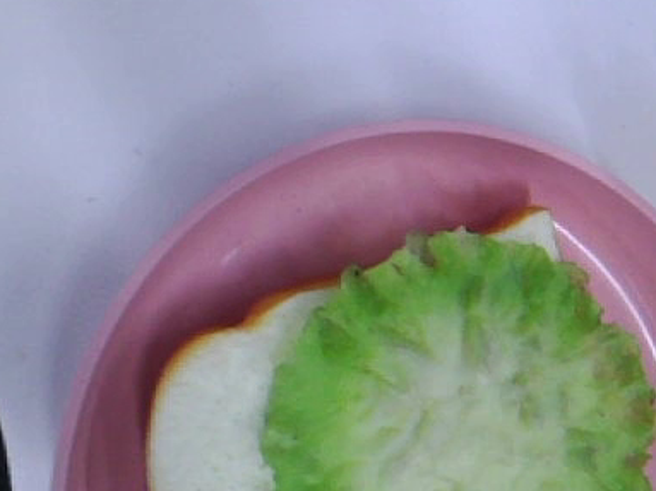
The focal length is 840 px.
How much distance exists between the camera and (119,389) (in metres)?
0.225

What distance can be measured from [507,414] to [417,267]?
50 millimetres

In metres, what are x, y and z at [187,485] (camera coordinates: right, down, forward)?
(-0.036, 0.062, 0.220)

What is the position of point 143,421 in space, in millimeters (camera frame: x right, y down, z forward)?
(-50, 47, 230)

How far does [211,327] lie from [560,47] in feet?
0.488

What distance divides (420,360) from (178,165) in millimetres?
90

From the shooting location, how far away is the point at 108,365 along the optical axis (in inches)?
8.66

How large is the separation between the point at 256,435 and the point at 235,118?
0.093m

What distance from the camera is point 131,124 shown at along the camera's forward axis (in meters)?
0.246

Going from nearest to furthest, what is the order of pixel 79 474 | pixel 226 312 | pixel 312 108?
pixel 79 474
pixel 226 312
pixel 312 108

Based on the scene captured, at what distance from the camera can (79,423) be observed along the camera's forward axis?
0.214 metres

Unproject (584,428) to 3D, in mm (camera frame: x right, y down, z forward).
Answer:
(74, 53, 244)

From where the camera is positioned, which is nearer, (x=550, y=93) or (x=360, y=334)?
(x=360, y=334)

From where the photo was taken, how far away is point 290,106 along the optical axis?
10.14 inches

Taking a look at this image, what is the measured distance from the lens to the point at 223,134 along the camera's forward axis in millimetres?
252

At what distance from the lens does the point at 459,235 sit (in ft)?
0.772

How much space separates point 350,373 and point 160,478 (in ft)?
0.183

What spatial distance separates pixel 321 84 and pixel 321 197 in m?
0.040

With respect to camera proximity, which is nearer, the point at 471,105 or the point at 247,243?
the point at 247,243

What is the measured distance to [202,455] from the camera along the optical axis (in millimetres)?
221

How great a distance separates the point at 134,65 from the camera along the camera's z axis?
247mm

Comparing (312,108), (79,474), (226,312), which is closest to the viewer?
(79,474)

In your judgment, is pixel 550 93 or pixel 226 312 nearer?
pixel 226 312
